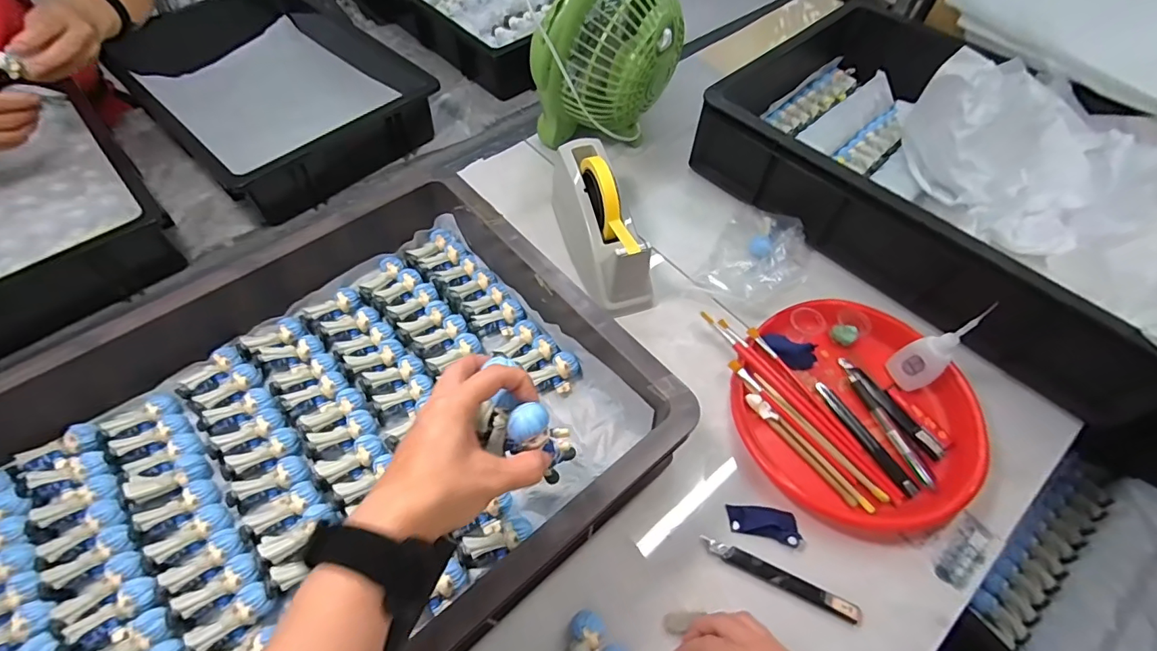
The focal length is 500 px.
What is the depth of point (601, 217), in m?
0.57
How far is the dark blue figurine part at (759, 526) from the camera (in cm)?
47.3
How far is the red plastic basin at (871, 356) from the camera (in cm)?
52.8
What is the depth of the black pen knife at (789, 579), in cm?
44.8
